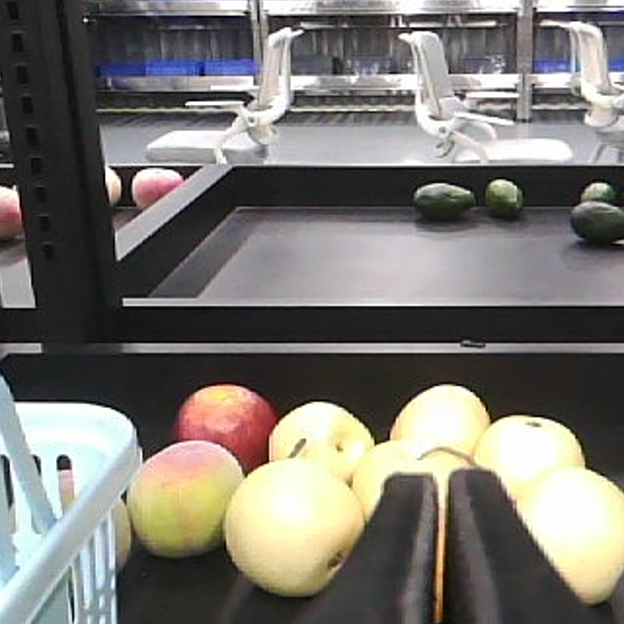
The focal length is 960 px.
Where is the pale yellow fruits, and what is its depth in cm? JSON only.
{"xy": [293, 527], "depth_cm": 57.8}
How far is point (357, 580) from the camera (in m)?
0.09
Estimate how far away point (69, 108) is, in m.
0.82
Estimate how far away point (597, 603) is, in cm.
58.9
